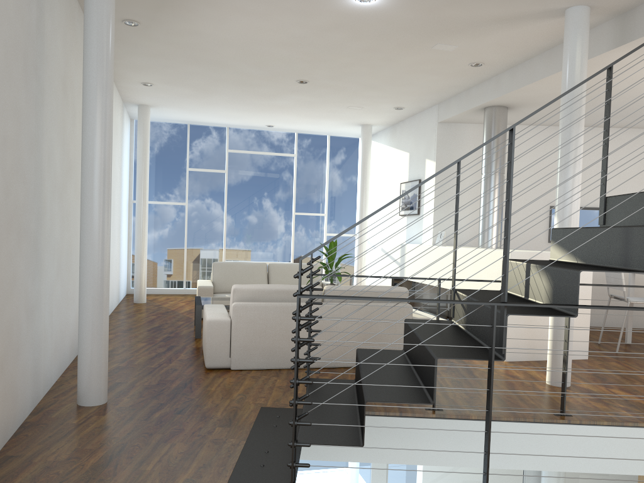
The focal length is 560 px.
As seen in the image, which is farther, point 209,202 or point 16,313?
point 209,202

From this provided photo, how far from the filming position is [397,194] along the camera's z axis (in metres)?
7.24

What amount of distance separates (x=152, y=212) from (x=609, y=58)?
234 inches

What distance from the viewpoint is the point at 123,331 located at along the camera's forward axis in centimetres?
493

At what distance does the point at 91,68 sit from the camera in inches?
110

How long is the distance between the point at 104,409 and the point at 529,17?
11.6 feet

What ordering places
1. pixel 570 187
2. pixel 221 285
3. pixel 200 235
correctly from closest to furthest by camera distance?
pixel 570 187
pixel 221 285
pixel 200 235

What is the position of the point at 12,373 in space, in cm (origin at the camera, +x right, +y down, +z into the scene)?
(-134, 51, 241)

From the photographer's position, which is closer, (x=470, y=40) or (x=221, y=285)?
(x=470, y=40)

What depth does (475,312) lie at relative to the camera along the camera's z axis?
2.42 meters

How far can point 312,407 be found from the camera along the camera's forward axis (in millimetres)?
2444

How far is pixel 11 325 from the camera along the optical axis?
2.38 meters

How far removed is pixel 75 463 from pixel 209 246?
19.6ft

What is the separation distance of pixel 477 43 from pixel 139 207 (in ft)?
14.3

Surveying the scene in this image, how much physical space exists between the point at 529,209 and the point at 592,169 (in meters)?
0.81

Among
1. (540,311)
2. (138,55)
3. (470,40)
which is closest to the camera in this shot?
(540,311)

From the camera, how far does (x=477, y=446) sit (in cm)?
292

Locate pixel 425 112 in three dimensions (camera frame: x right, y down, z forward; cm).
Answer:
(120, -166, 647)

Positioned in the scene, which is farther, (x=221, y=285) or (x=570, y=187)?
(x=221, y=285)

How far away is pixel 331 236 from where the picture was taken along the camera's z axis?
8.49 metres

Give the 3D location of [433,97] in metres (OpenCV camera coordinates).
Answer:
(1.17, -1.67, 5.87)

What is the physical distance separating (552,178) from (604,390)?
3.24 meters

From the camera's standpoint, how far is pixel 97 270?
284 centimetres
